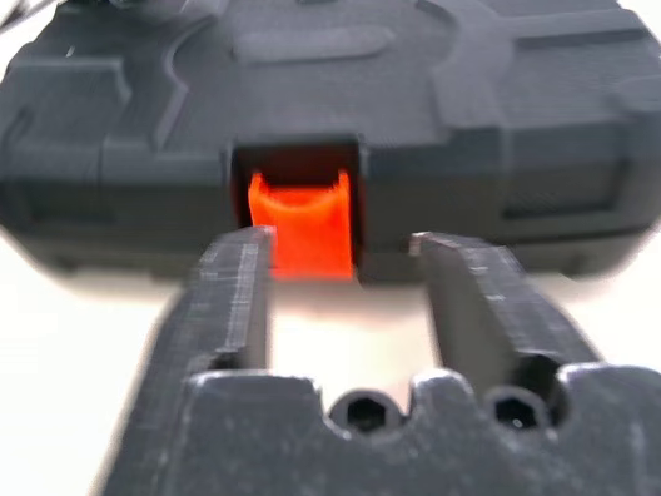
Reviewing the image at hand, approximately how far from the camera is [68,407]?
15.7 centimetres

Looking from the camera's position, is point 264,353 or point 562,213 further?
point 562,213

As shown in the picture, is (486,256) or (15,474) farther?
(15,474)

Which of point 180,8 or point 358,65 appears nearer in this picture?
point 358,65

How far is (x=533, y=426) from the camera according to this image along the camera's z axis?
2.32 inches

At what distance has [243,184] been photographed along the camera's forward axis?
14.8 cm

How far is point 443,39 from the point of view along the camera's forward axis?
17.4cm

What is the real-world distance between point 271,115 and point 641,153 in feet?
0.344

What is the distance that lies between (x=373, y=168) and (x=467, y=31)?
0.076m

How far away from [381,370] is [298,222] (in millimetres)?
57

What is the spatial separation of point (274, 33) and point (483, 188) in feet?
0.334

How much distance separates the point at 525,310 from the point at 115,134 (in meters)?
0.128

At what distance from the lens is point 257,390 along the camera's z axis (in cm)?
5.7

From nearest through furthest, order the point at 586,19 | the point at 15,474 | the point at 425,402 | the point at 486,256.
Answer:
the point at 425,402, the point at 486,256, the point at 15,474, the point at 586,19

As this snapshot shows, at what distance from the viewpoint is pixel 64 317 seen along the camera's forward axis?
18.0 centimetres

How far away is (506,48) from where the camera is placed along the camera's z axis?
16.6 cm

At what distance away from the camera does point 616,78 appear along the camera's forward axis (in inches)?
5.97

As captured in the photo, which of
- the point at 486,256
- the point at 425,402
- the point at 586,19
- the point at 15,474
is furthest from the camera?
the point at 586,19

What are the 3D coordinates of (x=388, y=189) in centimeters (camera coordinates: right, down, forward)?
(1.6, -1.7, 14.0)

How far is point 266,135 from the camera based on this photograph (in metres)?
0.142

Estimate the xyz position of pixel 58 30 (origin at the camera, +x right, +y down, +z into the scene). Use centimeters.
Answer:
(-11.4, -9.1, 20.0)

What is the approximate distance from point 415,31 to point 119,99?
0.107m

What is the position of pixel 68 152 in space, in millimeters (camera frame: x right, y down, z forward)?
(-80, -29, 147)
